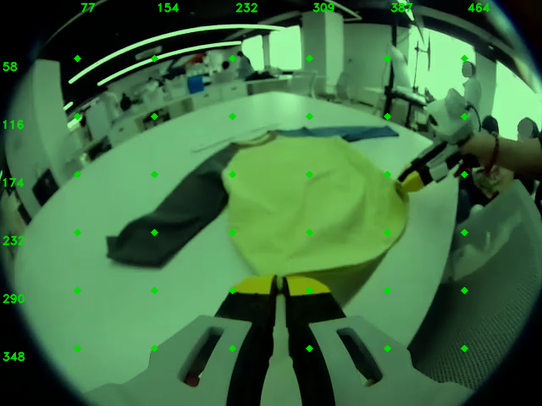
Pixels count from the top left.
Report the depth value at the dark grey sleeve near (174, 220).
24.9 cm

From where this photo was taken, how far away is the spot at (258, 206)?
26.2 cm

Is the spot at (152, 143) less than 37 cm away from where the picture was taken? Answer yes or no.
no

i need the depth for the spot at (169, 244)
21.7 cm

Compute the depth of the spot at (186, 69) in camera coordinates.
400.4 cm

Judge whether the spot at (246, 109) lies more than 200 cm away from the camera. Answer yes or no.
no

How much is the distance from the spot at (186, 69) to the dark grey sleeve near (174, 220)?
616.5 cm

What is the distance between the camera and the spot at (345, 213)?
23.8 cm

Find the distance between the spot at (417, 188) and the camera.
22.7 cm

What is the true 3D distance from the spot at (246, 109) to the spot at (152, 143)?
44.0 cm

